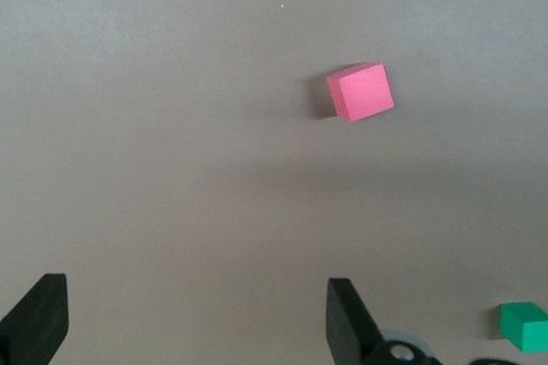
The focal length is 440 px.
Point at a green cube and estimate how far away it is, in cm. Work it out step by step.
Pixel: (529, 328)
Endpoints: (528, 303), (528, 351)
Span in the image = 351 − 303 = 48 px
True span ≈ 7.1 cm
Depth = focal length × true span / span in the image = 440 × 7.1 / 48 = 65.1 cm
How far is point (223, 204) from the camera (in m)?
0.646
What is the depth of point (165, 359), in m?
0.690
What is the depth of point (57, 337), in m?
0.144
